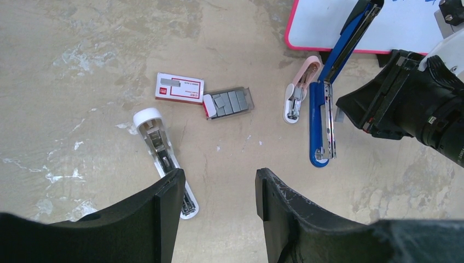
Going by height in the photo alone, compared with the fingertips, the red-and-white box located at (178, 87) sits higher.
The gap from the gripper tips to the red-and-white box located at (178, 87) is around 0.23 m.
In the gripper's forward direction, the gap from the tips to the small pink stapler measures 0.24 m.
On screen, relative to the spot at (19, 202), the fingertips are higher.
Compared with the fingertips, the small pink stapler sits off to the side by 0.11 m right.
